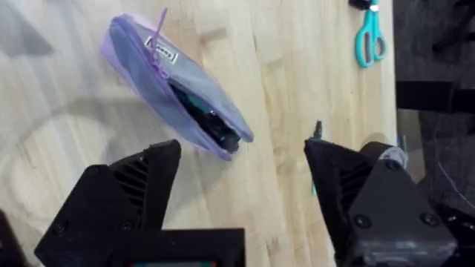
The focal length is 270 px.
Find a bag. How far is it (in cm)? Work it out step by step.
Position in the image: (167, 78)
Edges: (122, 15), (226, 160)
Apparent size = sqrt((226 - 122)^2 + (160 - 15)^2) = 178 px
Actual size ≈ 21.0 cm
Depth = focal length * actual size / apparent size = 270 * 21.0 / 178 = 31.9 cm
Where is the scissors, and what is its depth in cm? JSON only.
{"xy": [369, 45], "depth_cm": 51.9}
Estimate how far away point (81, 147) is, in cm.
35.5
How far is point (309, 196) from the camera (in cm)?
53.2
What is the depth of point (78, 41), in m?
0.334
